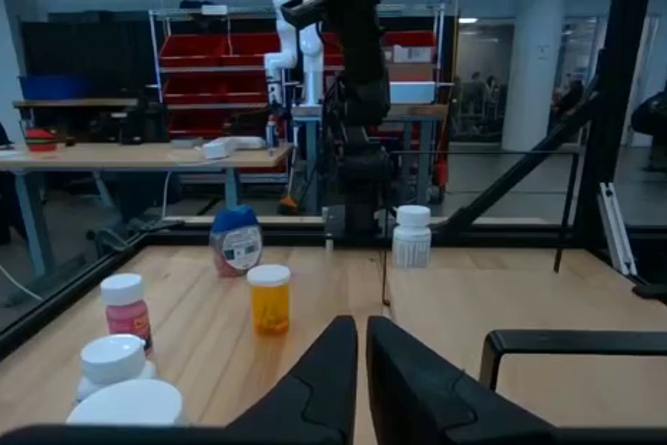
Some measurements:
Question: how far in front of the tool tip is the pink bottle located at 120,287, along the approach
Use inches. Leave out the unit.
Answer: 11.8

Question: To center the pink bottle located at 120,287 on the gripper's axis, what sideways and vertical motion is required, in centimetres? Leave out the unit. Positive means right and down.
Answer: -20.3, 11.5

